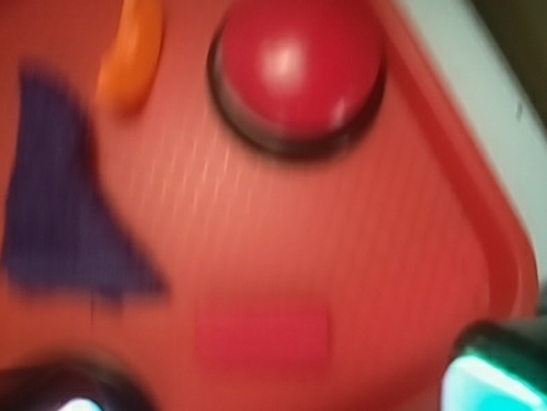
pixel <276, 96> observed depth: 20.2 centimetres
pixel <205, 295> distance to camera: 22.1 centimetres
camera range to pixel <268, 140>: 21.7 centimetres
